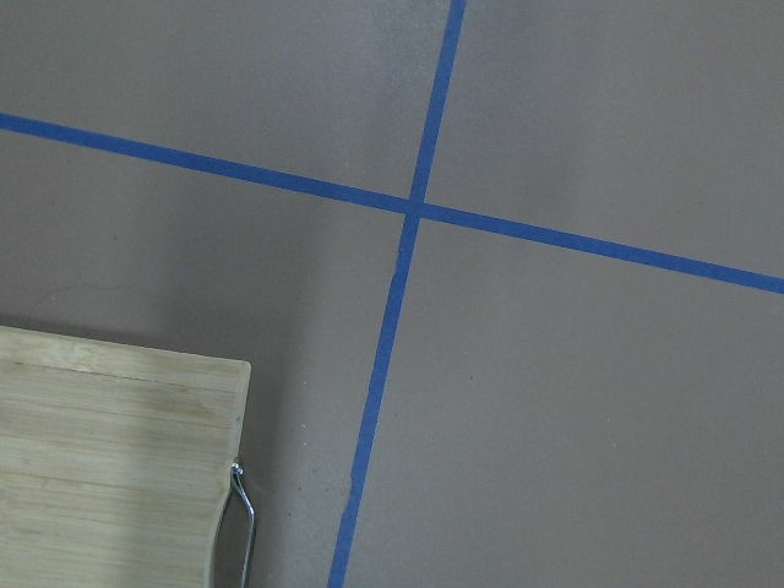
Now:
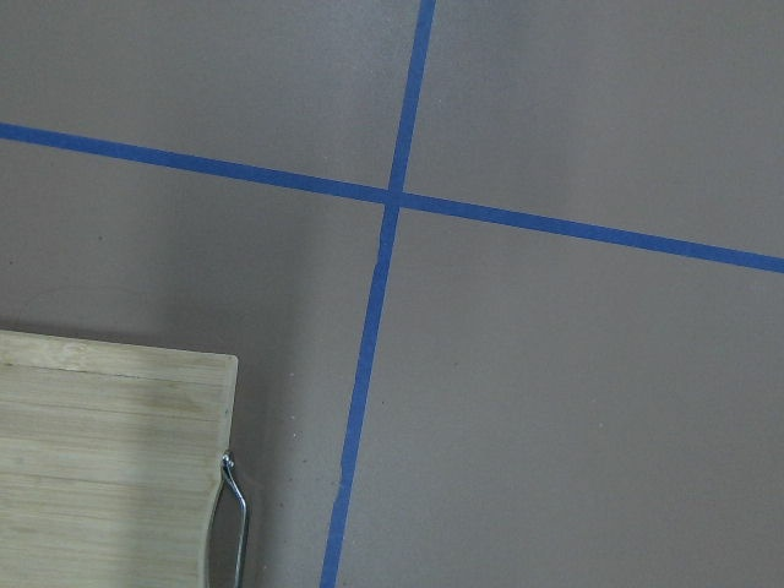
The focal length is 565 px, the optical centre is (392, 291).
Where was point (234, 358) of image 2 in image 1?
[247, 364]
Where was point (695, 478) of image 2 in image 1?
[705, 501]
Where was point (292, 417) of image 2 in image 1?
[303, 425]
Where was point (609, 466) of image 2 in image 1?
[620, 486]
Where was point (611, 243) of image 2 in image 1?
[632, 261]
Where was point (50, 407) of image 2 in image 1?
[59, 408]
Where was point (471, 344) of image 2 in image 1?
[486, 359]
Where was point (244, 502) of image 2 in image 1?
[252, 511]
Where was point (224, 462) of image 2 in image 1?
[234, 470]
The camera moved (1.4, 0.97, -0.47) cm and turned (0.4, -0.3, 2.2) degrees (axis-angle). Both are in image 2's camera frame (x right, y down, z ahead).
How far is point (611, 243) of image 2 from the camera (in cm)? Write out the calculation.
In image 1: (632, 261)
Lens distortion: small
With the camera's turn undone = (632, 261) rotated by (-0.4, 0.3, -2.2) degrees = (634, 256)
Shift in x = 634 - 611 = 23 px
Pixels from centre = 634 - 392 = 242 px
Depth = (focal length * move right - pixels from centre * move ahead) / shift = (565 * 1.4 - 242 * (-0.47)) / 23 = (791 - (-113.74)) / 23 = 904.74 / 23 = 39.3 cm
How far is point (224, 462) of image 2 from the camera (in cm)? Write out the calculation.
In image 1: (234, 470)
Lens distortion: small
With the camera's turn undone = (234, 470) rotated by (-0.4, 0.3, -2.2) degrees = (244, 480)
Shift in x = 244 - 224 = 20 px
Pixels from centre = 244 - 392 = -148 px
Depth = (focal length * move right - pixels from centre * move ahead) / shift = (565 * 1.4 - (-148) * (-0.47)) / 20 = (791 - 69.56) / 20 = 721.44 / 20 = 36.1 cm
